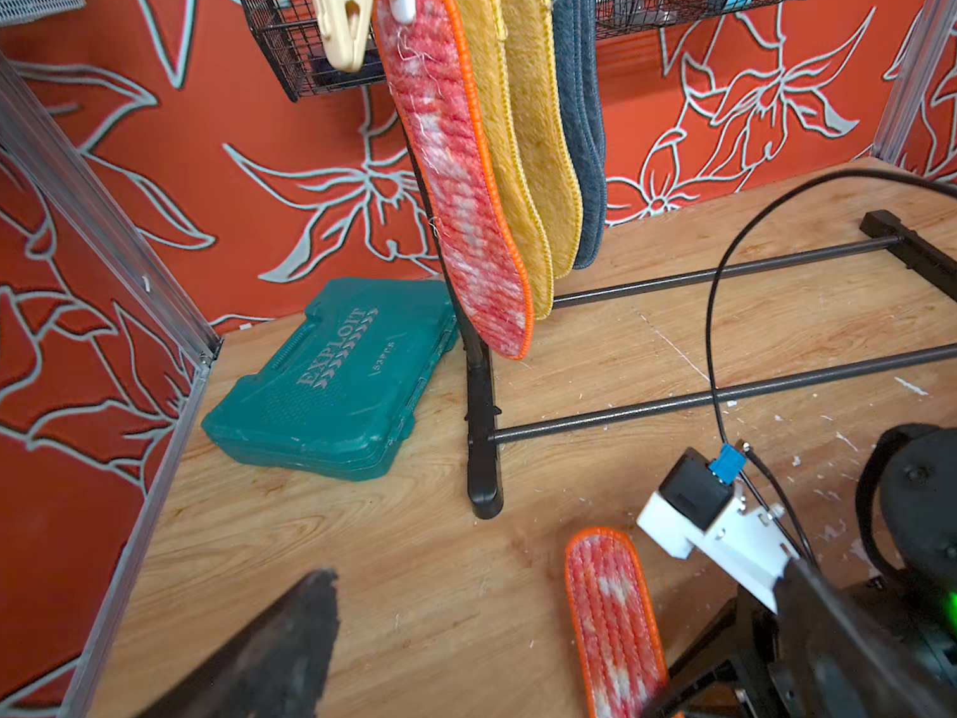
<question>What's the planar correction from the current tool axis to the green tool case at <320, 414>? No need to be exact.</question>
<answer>0.21 metres left and 0.14 metres down</answer>
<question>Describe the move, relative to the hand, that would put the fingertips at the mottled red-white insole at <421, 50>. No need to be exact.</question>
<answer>0.05 metres left, 0.11 metres up and 0.16 metres forward</answer>
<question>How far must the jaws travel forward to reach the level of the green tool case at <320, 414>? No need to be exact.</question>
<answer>approximately 0.27 metres</answer>
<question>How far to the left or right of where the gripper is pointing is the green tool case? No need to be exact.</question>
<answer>0.21 metres left</answer>
